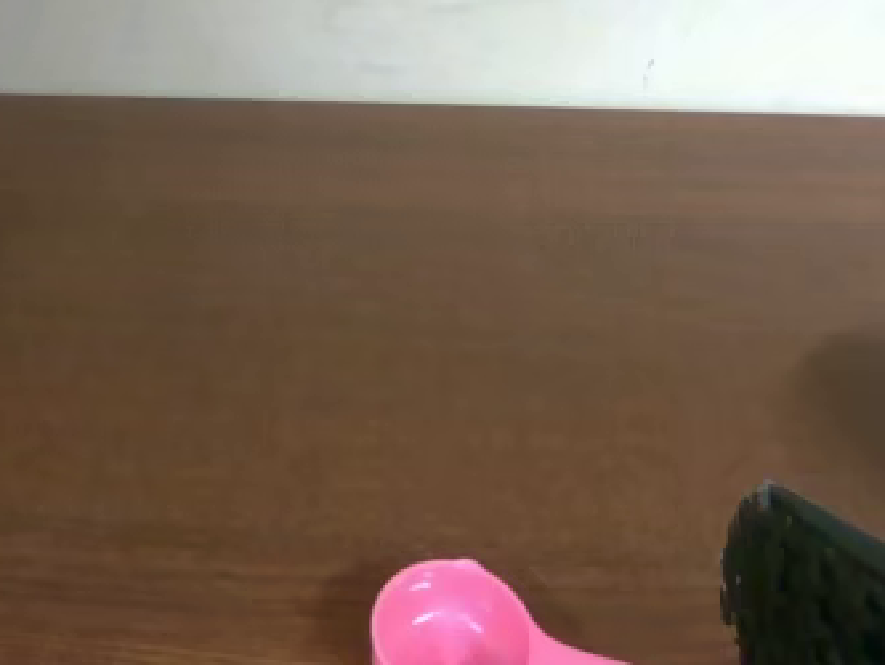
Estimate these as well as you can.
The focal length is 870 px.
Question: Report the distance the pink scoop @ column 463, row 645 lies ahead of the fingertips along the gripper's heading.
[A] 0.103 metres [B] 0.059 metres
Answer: [A]

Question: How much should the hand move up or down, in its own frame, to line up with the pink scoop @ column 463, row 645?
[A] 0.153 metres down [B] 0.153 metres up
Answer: [A]

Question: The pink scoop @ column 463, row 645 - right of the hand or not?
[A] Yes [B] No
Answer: [A]

